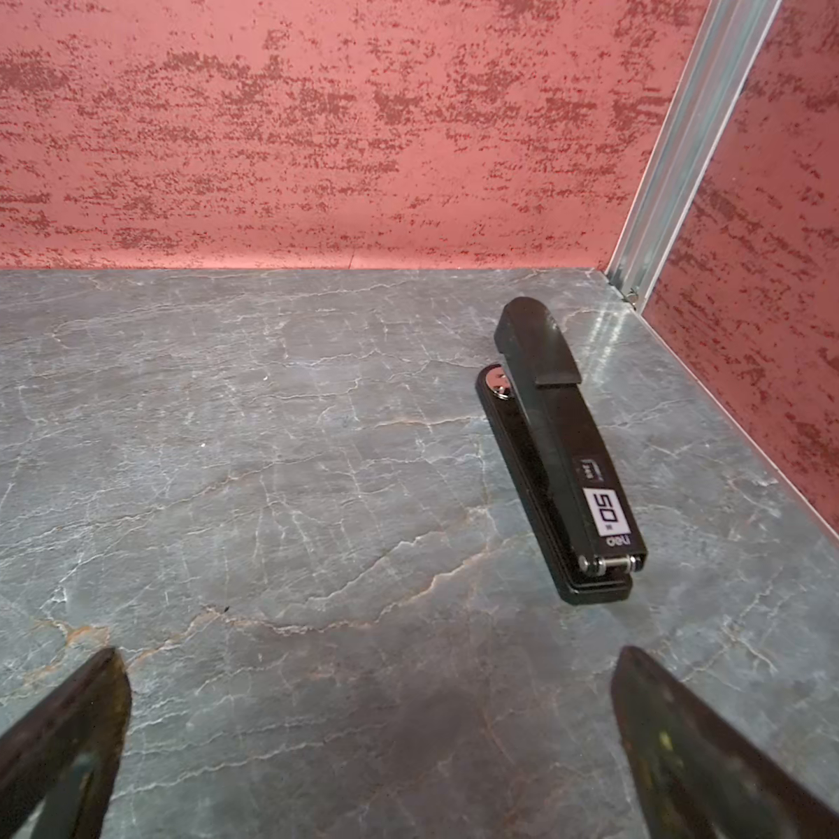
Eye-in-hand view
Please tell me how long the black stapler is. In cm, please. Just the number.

14.5

